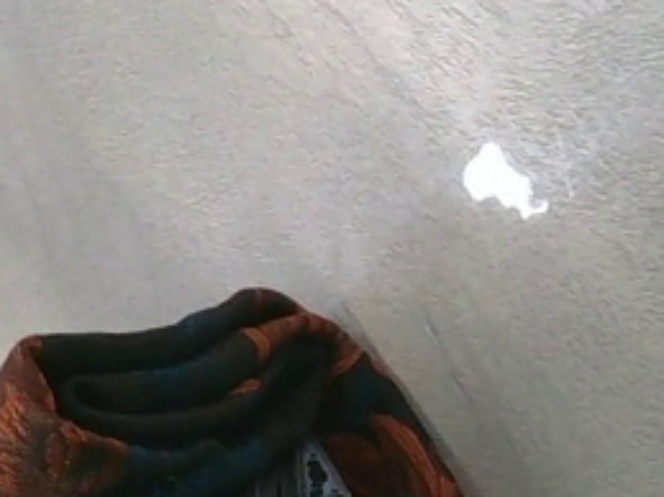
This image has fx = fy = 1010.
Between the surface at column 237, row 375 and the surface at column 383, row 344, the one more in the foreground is the surface at column 237, row 375.
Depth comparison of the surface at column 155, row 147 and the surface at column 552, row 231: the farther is the surface at column 155, row 147.
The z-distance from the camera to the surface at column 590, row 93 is 0.131 metres.
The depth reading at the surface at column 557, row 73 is 0.134 metres.
